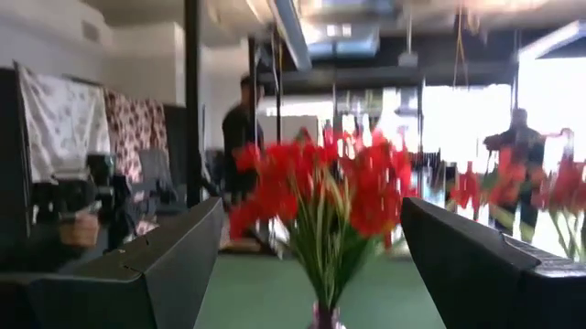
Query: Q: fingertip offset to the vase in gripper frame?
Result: right 2.8 cm; down 22.0 cm; forward 15.2 cm
